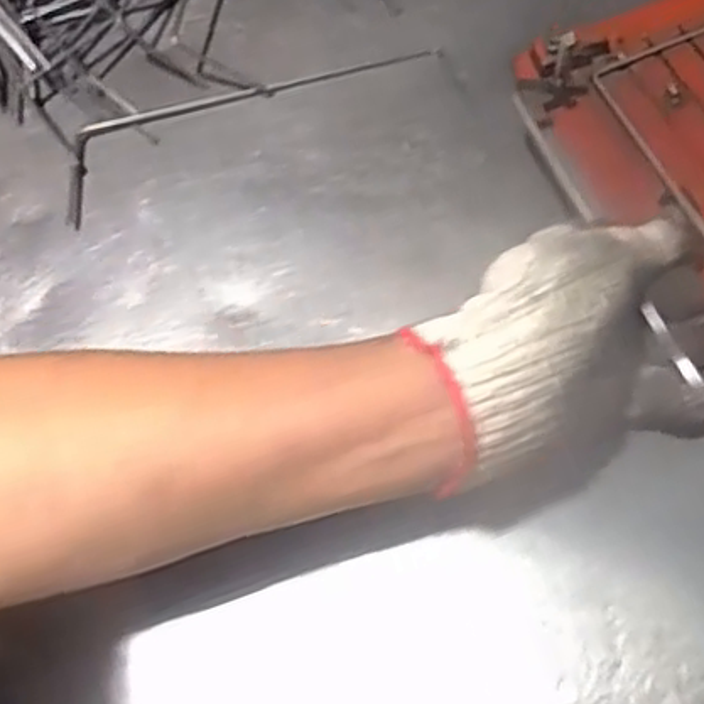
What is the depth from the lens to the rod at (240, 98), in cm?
50.5
